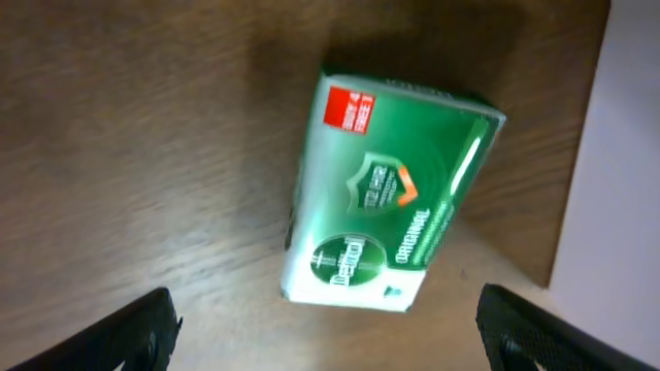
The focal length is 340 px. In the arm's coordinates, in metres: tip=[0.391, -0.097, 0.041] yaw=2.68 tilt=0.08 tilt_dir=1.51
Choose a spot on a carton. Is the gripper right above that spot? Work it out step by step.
Carton: at (387, 196)
Going straight down, the gripper lands at: (327, 249)
Gap right in the image ≈ 0.018 m
Gap up in the image ≈ 0.022 m
Image right, in the arm's axes = (cos(yaw), sin(yaw)) = (cos(2.68), sin(2.68)) = (-0.895, 0.445)
Image up, in the arm's axes = (-sin(yaw), cos(yaw)) = (-0.445, -0.895)
Move = gap right * image right + gap up * image up = 0.018 * (-0.895, 0.445) + 0.022 * (-0.445, -0.895) = (-0.026, -0.012) m
Target = tip + move = (0.391, -0.097) + (-0.026, -0.012) = (0.365, -0.109) m
Length of the move = sqrt((-0.026)^2 + (-0.012)^2) = 0.029 m
Lined up (within 0.02 m)? 0.029 >= 0.02, so no
